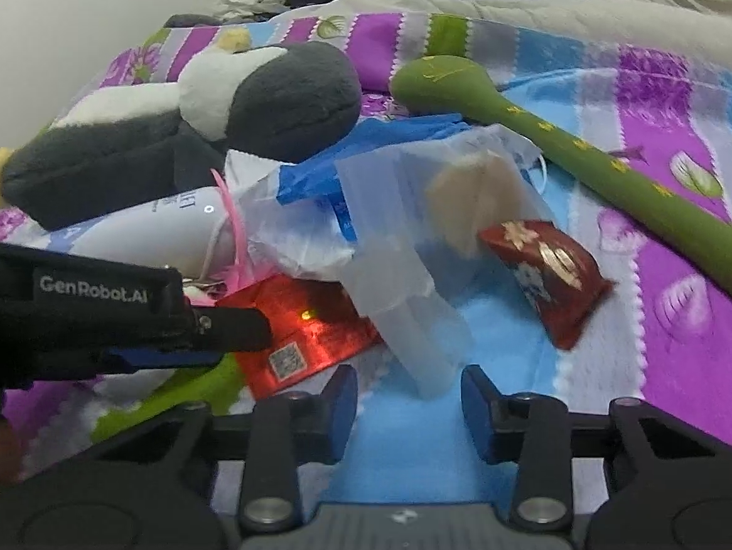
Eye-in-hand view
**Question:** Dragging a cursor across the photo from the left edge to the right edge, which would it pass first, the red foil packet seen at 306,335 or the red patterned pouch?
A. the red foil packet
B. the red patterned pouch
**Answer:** A.

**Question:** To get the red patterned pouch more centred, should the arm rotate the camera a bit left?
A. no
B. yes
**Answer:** A.

